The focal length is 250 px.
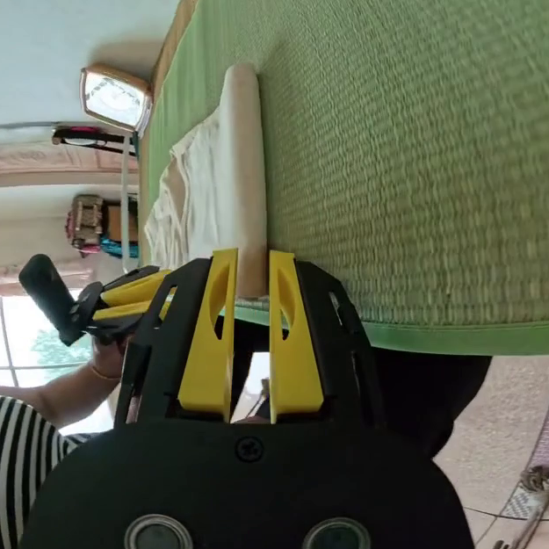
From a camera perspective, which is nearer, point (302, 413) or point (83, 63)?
point (302, 413)

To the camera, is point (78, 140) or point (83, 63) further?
point (78, 140)

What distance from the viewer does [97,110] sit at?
3.130ft

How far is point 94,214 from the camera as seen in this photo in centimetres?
225.0

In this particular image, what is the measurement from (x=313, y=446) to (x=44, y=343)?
4.304 meters

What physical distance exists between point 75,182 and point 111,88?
1612mm

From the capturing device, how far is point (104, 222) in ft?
7.896

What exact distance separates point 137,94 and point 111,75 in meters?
0.167

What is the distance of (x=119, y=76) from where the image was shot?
76.9 centimetres

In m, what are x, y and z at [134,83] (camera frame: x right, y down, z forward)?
(-0.642, -0.894, 0.826)

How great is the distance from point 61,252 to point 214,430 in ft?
12.861

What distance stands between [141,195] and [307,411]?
1.393 meters

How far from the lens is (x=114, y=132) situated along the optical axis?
122.8 cm

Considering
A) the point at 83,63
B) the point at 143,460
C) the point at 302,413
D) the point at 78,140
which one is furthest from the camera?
the point at 78,140

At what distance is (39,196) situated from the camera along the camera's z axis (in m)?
1.884

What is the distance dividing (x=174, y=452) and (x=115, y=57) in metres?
1.408

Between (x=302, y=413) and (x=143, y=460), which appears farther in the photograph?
(x=302, y=413)

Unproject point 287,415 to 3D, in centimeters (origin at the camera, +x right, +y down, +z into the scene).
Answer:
(0.4, 3.9, 6.3)

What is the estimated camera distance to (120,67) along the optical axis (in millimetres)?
775

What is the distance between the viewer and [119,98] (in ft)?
3.009

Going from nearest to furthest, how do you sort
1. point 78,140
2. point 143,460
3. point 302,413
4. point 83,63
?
1. point 143,460
2. point 302,413
3. point 83,63
4. point 78,140

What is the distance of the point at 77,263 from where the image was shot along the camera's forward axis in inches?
109.11

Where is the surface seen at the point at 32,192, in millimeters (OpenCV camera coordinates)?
(-2602, -852, 1768)
